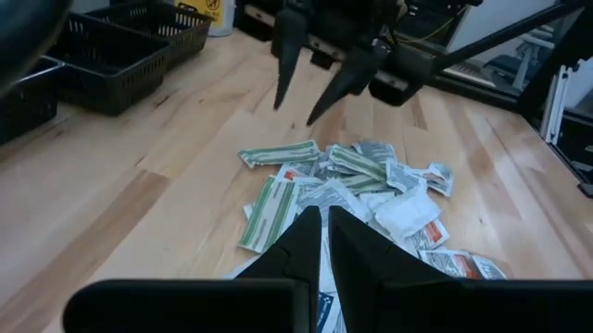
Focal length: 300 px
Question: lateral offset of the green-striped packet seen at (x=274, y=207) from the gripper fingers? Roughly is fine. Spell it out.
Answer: Three centimetres to the left.

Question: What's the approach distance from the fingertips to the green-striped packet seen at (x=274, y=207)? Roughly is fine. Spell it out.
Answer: Thirteen centimetres.

